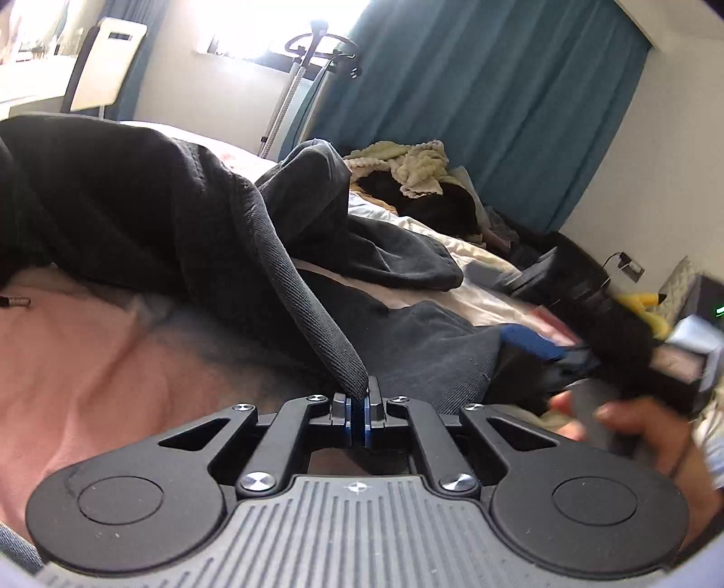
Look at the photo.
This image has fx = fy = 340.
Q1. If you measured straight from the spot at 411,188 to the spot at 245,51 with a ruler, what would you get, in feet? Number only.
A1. 4.0

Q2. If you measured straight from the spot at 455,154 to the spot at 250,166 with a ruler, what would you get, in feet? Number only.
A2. 4.5

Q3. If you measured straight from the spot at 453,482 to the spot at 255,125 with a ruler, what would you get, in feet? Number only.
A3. 5.9

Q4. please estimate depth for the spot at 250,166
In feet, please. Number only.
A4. 1.8

